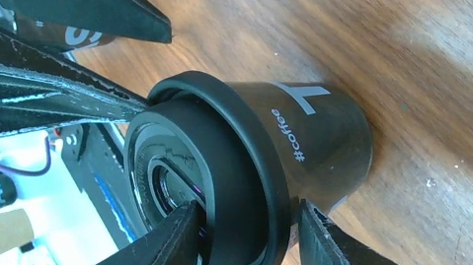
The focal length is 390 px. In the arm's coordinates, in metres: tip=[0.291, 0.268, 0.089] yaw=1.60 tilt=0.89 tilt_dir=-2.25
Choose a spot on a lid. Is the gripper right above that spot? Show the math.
Lid: at (236, 176)
Going straight down, the gripper lands at: (360, 156)
Gap right in the image ≈ 0.009 m (measured parallel to the ground, though from here the point appears left of the landing spot)
Gap up in the image ≈ 0.021 m (measured parallel to the ground, though from here the point appears below the landing spot)
Image right, in the arm's axes = (cos(yaw), sin(yaw)) = (cos(1.60), sin(1.60)) = (-0.029, 1.000)
Image up, in the arm's axes = (-sin(yaw), cos(yaw)) = (-1.000, -0.029)
Move = gap right × image right + gap up × image up = 0.009 × (-0.029, 1.000) + 0.021 × (-1.000, -0.029) = (-0.021, 0.008) m
New position = tip + move = (0.291, 0.268) + (-0.021, 0.008) = (0.270, 0.276) m
Length of the move = √((-0.021)² + 0.008²) = 0.022 m
Lined up (within 0.02 m)? 0.022 ≥ 0.02, so no
